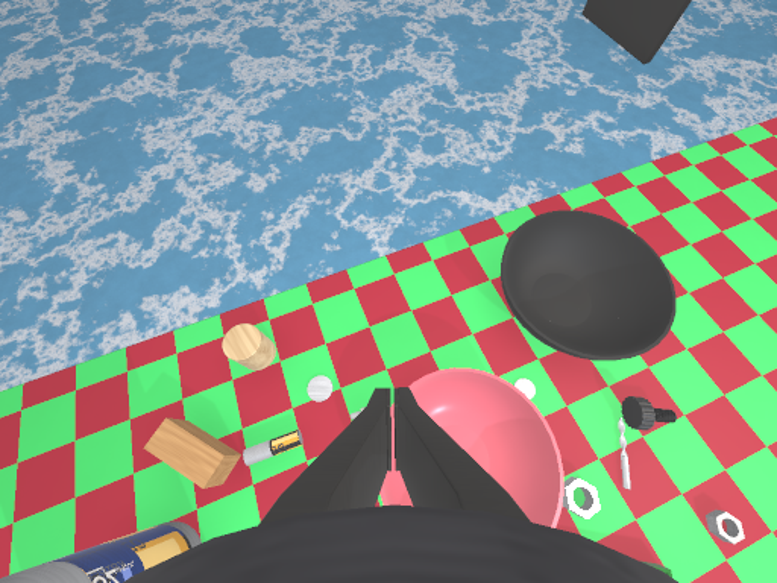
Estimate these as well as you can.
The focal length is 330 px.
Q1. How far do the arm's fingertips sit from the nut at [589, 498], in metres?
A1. 0.267 m away.

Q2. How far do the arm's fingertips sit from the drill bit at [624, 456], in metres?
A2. 0.293 m away.

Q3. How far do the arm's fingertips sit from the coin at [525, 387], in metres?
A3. 0.249 m away.

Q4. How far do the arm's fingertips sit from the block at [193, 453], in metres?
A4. 0.242 m away.

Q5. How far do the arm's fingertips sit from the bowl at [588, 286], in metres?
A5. 0.337 m away.

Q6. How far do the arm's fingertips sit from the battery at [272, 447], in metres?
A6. 0.223 m away.

